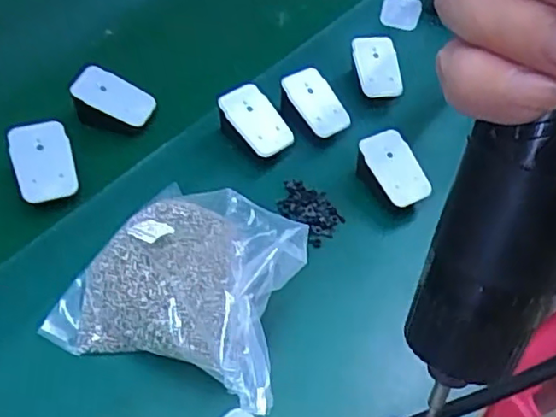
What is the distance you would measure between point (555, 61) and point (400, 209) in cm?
42.8

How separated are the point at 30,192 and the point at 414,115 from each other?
14.18 inches

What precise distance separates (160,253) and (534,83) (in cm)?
33.5

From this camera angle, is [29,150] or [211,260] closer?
[211,260]

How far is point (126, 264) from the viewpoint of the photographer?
1.419ft

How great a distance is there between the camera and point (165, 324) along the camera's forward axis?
418mm

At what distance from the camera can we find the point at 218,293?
0.441m

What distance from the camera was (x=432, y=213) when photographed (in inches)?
22.03

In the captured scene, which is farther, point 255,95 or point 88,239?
point 255,95

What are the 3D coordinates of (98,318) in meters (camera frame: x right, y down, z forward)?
(-0.123, 0.075, 0.445)

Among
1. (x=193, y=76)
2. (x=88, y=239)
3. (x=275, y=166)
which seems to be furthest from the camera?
(x=193, y=76)

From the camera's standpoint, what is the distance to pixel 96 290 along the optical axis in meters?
0.445

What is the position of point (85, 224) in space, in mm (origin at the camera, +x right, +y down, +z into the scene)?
(-156, 13, 528)

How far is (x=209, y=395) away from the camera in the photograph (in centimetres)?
43.8

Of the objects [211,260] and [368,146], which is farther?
[368,146]

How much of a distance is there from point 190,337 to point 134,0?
129.4cm

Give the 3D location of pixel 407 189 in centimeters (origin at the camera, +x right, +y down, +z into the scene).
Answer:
(11.3, -1.7, 55.6)

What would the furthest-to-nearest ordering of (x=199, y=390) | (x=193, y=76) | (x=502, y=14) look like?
(x=193, y=76), (x=199, y=390), (x=502, y=14)

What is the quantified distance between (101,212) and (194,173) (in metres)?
0.087

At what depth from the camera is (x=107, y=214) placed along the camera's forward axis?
0.536 meters

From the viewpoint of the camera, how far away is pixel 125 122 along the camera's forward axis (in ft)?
1.930

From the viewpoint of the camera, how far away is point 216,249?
0.456m

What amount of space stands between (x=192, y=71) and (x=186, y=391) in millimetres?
1459
